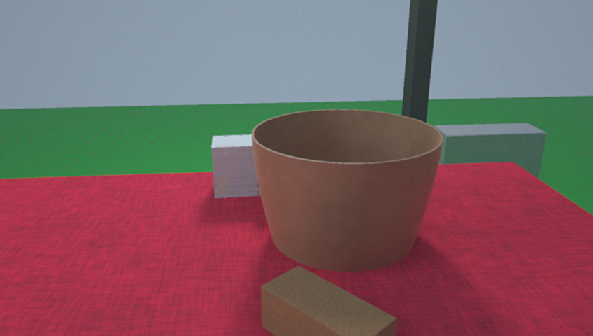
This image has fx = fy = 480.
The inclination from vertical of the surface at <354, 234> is 11°.
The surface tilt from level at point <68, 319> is 0°.
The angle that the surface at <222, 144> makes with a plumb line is 88°.
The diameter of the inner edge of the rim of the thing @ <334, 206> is 250 mm.
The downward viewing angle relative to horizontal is 21°.
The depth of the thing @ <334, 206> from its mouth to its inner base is 153 mm.
